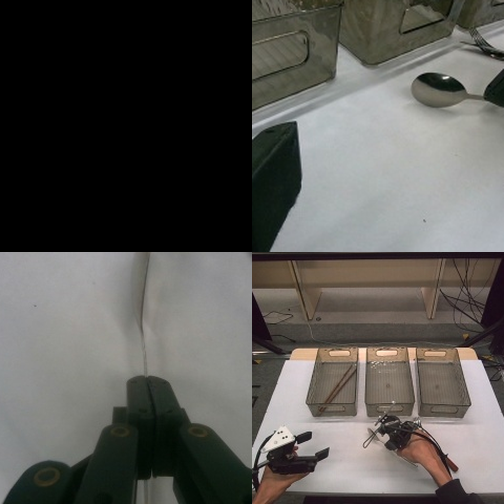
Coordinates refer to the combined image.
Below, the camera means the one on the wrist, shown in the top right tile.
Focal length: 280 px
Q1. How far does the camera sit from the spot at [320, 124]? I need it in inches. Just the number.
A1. 9.2

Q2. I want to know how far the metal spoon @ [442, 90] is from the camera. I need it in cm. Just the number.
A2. 26.4

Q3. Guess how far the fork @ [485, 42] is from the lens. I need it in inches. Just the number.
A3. 14.5

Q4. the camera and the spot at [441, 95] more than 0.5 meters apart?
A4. No.

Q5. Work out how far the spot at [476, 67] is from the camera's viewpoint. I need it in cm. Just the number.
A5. 33.0

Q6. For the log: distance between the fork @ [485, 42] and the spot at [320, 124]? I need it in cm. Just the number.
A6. 25.8

